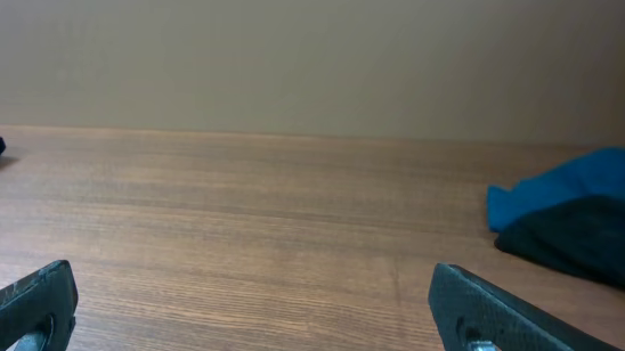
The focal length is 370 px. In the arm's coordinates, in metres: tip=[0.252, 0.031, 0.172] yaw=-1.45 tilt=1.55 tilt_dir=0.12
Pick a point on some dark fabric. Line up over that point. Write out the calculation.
Dark fabric: pixel (569, 237)
Going straight down, the gripper lands: below the image
Error right in the image ~ 0.285 m
Error up in the image ~ 0.204 m
Image right, in the arm's axes = (cos(yaw), sin(yaw)) = (cos(-1.45), sin(-1.45)) = (0.121, -0.993)
Image up, in the arm's axes = (-sin(yaw), cos(yaw)) = (0.993, 0.121)
Move = error right * image right + error up * image up = 0.285 * (0.121, -0.993) + 0.204 * (0.993, 0.121) = (0.237, -0.258) m
Goal = tip + move = (0.252, 0.031) + (0.237, -0.258) = (0.489, -0.227) m
Length of the move = sqrt(0.237**2 + (-0.258)**2) = 0.350 m
Lined up before moving (within 0.02 m)? 0.350 >= 0.02, so no
